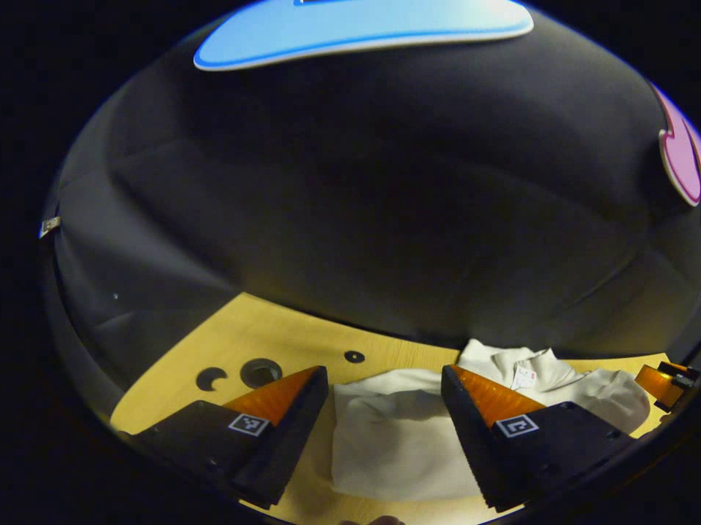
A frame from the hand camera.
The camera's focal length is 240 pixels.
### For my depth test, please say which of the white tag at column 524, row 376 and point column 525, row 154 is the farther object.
white tag at column 524, row 376

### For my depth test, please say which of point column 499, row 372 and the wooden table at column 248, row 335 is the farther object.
wooden table at column 248, row 335

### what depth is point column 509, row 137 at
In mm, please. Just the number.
94

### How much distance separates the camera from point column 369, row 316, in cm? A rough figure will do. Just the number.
26

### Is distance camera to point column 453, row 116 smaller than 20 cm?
Yes.

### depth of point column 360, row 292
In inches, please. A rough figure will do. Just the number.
9

